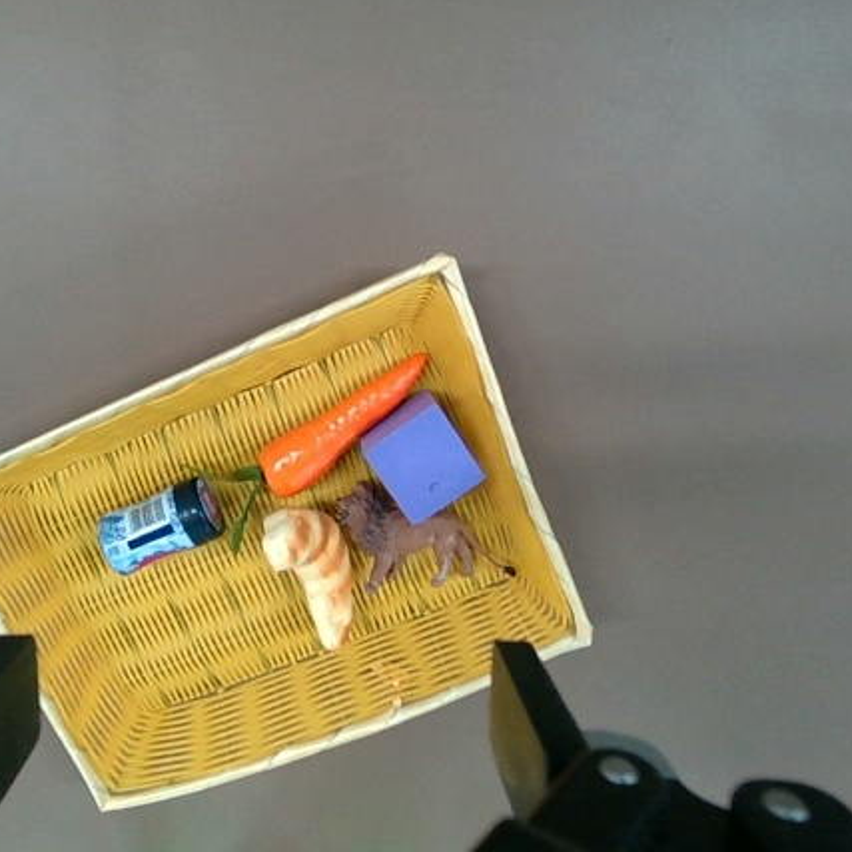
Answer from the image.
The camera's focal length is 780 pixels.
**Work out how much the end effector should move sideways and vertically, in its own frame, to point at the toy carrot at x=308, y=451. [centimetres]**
Right: 0.3 cm; down: 3.6 cm.

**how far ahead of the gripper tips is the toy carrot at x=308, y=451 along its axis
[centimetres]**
About 37.0 cm.

